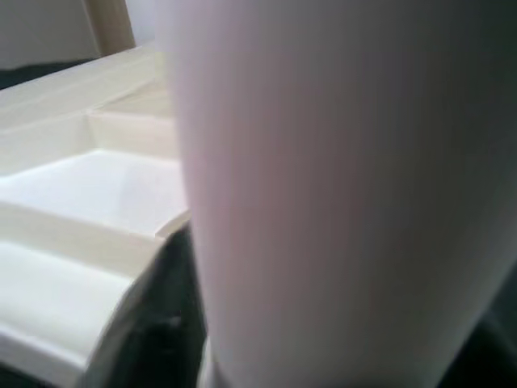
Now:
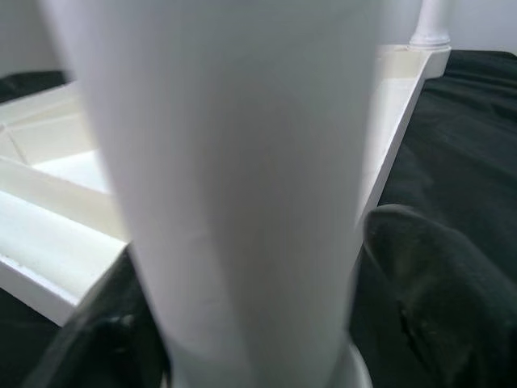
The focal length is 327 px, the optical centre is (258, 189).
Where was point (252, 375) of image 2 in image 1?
out of view
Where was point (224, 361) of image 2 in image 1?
out of view
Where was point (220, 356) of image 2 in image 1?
out of view
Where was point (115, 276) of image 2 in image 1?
on the gripper
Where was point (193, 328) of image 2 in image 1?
out of view
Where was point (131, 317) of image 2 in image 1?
on the gripper
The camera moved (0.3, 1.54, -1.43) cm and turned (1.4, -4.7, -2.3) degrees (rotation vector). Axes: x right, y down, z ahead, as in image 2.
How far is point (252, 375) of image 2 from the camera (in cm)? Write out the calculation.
Match in image 1: out of view, so can't triangulate
Depth ≈ 6.4 cm
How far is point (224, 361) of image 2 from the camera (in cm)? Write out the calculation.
Match in image 1: out of view, so can't triangulate
Depth ≈ 6.3 cm
